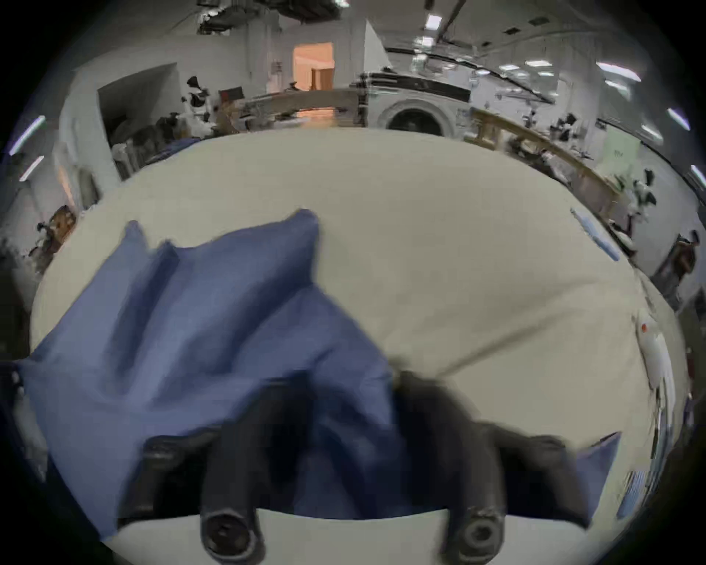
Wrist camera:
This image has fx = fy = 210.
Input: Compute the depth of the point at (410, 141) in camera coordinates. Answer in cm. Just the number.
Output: 49.1
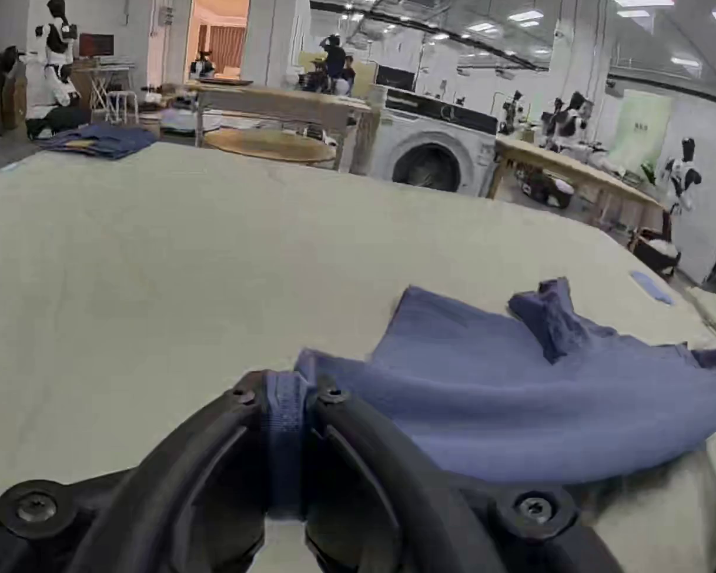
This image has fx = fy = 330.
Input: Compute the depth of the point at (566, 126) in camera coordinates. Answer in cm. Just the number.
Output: 355.4
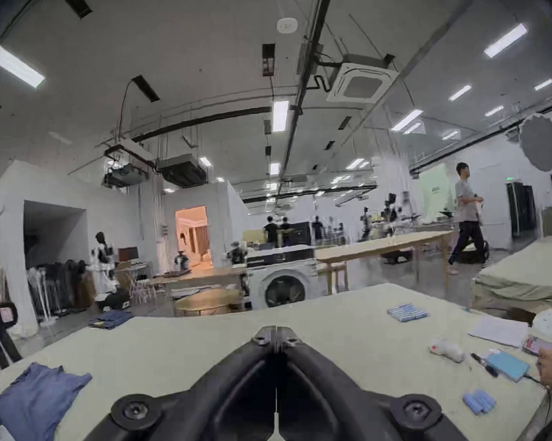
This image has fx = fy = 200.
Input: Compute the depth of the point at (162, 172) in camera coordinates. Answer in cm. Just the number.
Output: 509.8
